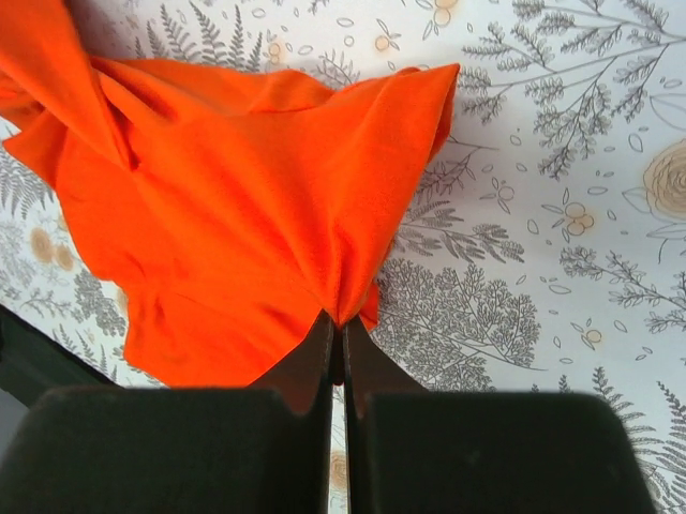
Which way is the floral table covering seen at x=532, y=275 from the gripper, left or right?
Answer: right
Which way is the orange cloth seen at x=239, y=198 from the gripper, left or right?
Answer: left
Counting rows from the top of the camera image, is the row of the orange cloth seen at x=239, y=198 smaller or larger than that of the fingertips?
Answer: smaller
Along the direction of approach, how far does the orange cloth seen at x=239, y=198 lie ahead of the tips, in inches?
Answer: 2.9 inches
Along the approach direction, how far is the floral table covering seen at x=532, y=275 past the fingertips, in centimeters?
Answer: 7.0 centimeters
